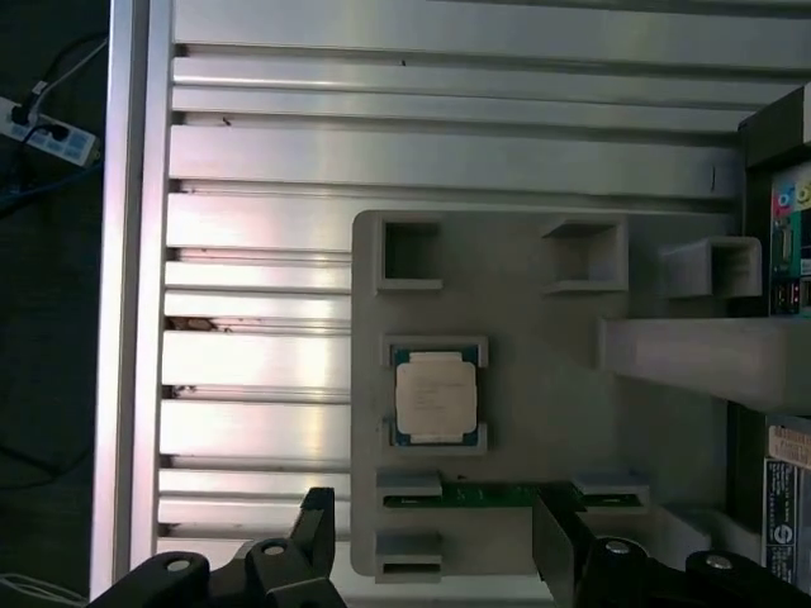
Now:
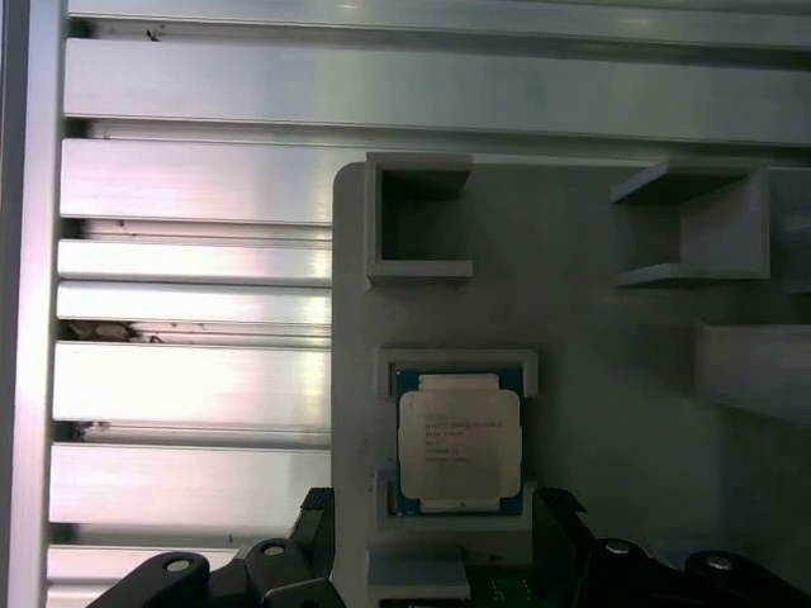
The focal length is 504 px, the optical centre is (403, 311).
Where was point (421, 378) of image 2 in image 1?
[411, 354]
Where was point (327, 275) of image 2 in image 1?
[348, 286]
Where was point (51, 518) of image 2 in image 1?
[161, 451]
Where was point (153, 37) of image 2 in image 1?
[228, 123]
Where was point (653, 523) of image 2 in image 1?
[569, 454]
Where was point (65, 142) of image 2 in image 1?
[169, 195]
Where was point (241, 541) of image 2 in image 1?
[289, 467]
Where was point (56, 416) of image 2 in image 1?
[163, 382]
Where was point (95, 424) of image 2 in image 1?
[187, 388]
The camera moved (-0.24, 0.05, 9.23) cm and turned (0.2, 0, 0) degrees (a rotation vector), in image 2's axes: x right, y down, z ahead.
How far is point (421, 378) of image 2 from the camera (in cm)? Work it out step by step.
Same point in image 1: (411, 354)
Lens distortion: small
Without the rotation = (411, 354) rotated by (-0.2, 0, 0) degrees = (411, 356)
Shift in y = 356 − 378 = -22 px
Pixels from centre = 356 − 311 = 45 px
Depth = (focal length × move down − pixels from centre × move ahead) / shift = (504 × 0.05 − 45 × 9.23) / (-22) = (25.2 − 415.35) / (-22) = -390.15 / (-22) = 17.7 cm
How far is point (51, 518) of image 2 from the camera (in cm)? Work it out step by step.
Same point in image 1: (161, 451)
Lens distortion: small
Without the rotation = (161, 451) rotated by (-0.2, 0, 0) degrees = (161, 453)
Shift in x = 161 − 51 = 110 px
Pixels from centre = 161 − 403 = -242 px
Depth = (focal length × move right − pixels from centre × move ahead) / shift = (504 × (-0.24) − (-242) × 9.23) / 110 = (-120.96 − (-2233.66)) / 110 = 2112.7 / 110 = 19.2 cm
